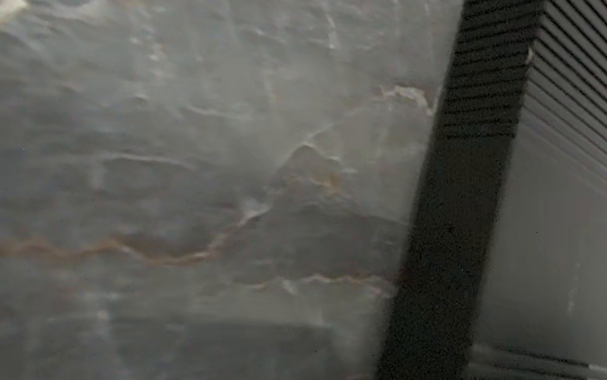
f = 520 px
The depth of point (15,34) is 8.8 cm.
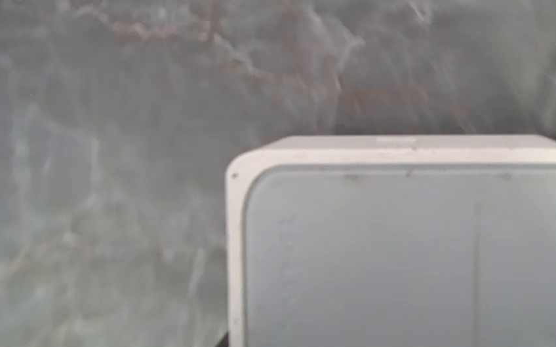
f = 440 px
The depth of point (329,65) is 10.4 cm.
